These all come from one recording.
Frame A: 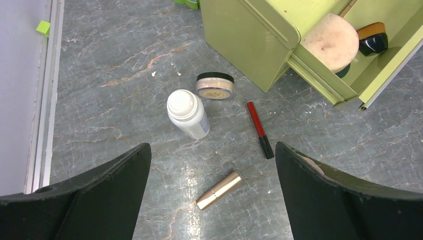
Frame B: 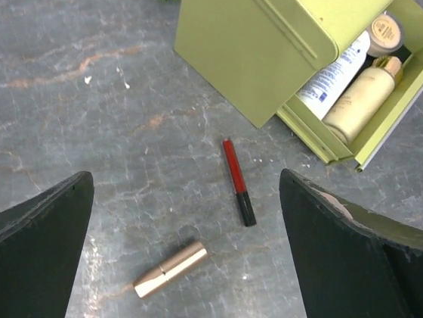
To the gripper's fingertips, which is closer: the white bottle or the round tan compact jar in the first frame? the white bottle
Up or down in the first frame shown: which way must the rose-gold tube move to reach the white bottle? up
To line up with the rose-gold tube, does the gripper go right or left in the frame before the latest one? right
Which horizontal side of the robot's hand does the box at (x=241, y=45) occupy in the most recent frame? right
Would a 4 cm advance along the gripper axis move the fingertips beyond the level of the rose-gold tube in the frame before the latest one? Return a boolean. false
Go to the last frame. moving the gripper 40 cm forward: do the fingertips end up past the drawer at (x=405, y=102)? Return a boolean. true
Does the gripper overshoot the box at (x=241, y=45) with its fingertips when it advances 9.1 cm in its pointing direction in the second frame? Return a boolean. false
